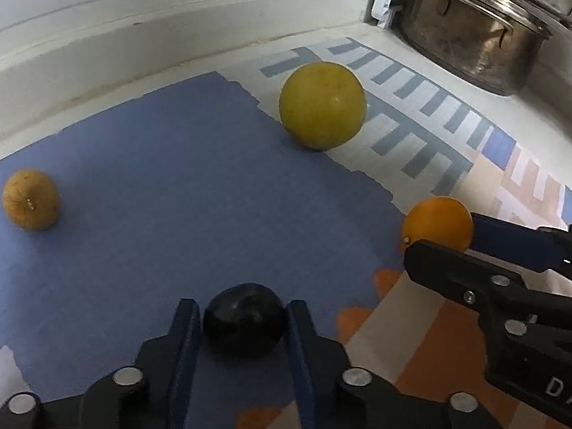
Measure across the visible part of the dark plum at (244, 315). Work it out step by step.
Actual size: about 2.5 cm
Edges: (244, 283), (244, 358)
Apparent size = 358 - 283 = 75 px
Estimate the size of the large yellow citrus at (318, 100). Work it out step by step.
Actual size: about 4.8 cm
Edges: (293, 71), (352, 138)
Apparent size = sqrt((352 - 293)^2 + (138 - 71)^2) = 89 px
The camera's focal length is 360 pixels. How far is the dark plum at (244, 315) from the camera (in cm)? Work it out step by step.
Depth = focal length * actual size / apparent size = 360 * 2.5 / 75 = 12.0 cm
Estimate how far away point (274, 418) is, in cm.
10.8
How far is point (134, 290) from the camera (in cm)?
13.3
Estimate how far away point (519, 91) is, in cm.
37.1
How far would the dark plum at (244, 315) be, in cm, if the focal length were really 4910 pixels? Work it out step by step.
Depth = focal length * actual size / apparent size = 4910 * 2.5 / 75 = 163.7 cm
